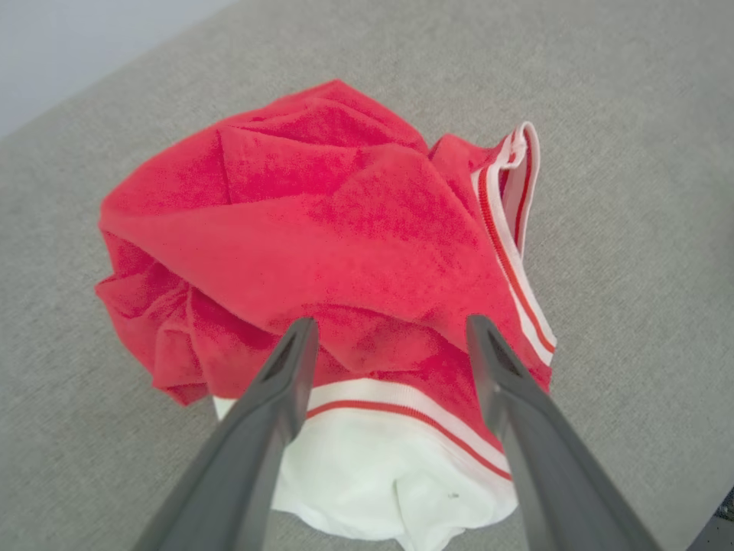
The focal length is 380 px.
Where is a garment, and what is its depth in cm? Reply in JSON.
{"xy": [298, 215], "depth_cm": 14.2}
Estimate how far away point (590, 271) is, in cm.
22.7
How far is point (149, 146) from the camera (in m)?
0.231
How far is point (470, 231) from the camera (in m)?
0.132
